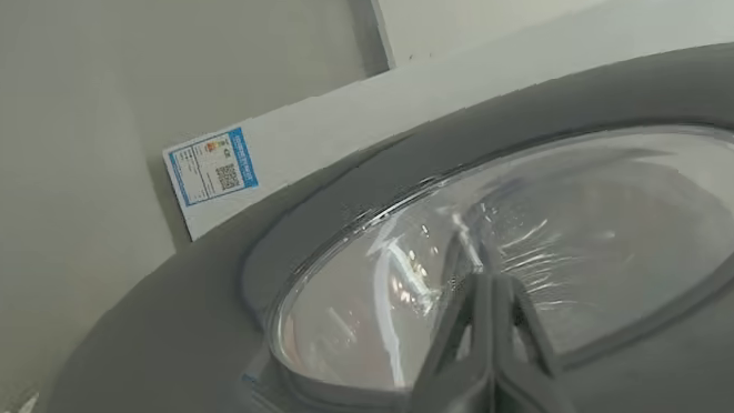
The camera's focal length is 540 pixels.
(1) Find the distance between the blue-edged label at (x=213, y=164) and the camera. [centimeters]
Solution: 68.0
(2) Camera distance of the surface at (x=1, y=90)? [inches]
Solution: 22.1
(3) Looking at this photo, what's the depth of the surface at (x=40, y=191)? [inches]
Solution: 22.1
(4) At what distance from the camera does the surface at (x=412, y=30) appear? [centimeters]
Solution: 109.9
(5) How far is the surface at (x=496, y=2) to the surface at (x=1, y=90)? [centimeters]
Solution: 76.7
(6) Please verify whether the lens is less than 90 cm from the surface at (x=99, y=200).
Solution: Yes
